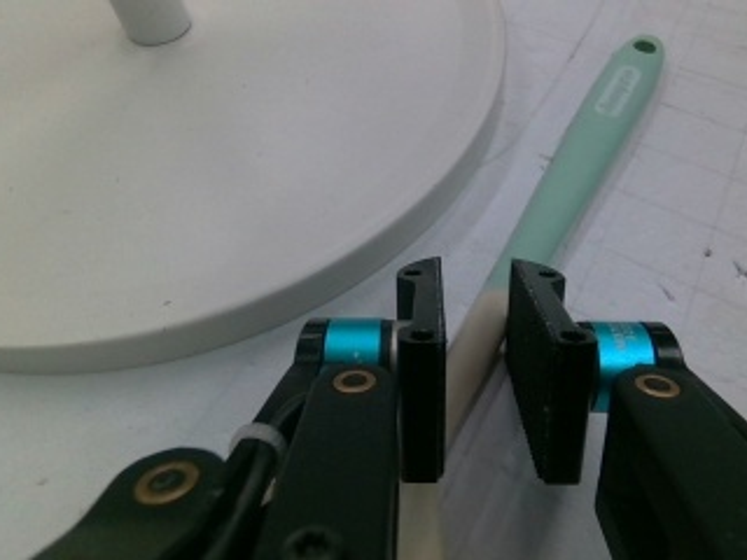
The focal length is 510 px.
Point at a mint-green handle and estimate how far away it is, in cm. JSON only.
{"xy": [594, 141], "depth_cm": 13.7}
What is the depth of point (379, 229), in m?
0.12
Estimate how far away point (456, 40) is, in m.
0.15
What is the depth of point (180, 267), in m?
0.11
